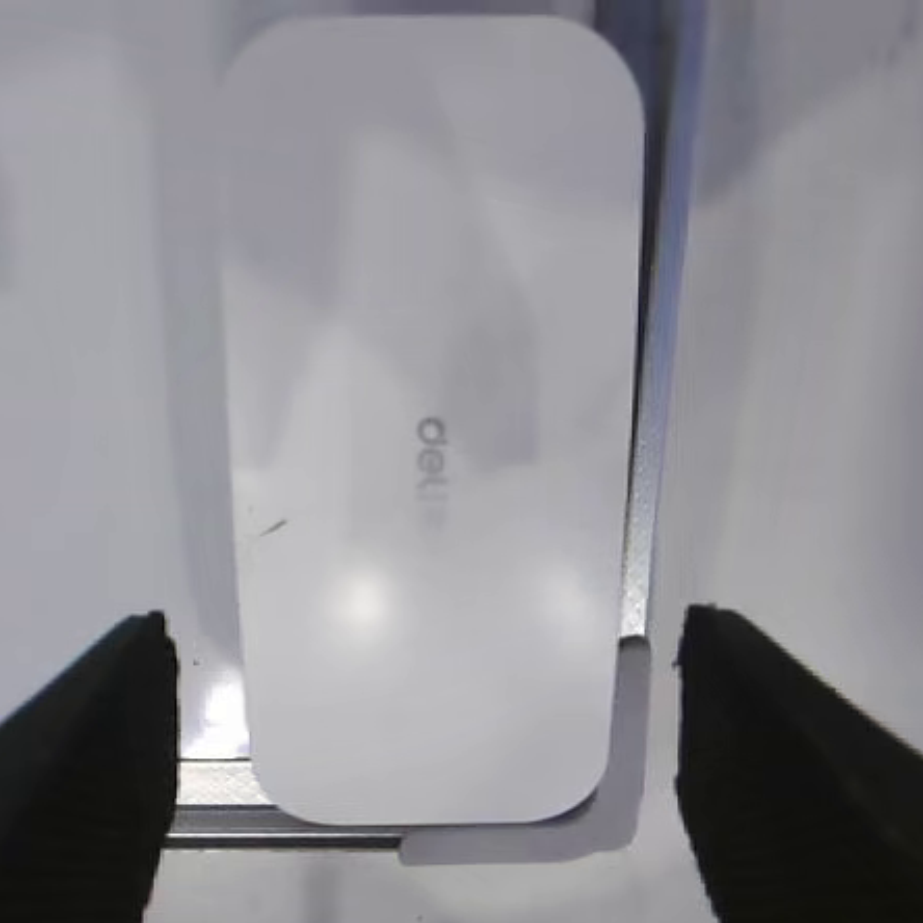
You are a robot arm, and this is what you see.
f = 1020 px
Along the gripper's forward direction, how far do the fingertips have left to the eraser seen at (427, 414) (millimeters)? Looks like 42 mm.
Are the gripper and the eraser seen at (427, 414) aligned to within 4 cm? yes
